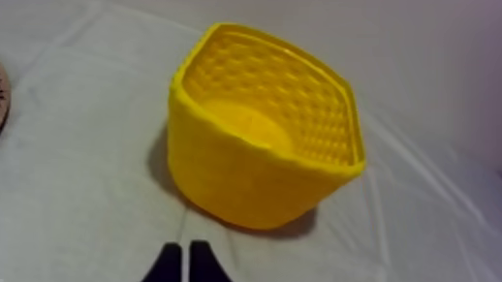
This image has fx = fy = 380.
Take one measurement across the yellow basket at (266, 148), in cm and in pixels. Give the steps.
Actual size ≈ 15.8 cm
Edge pixels: (174, 77), (338, 186)
Size in the image = √((338 − 174)² + (186 − 77)²) = 197 px
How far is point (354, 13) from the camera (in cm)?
56.2
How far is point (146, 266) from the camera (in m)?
0.289
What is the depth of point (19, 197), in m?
0.294
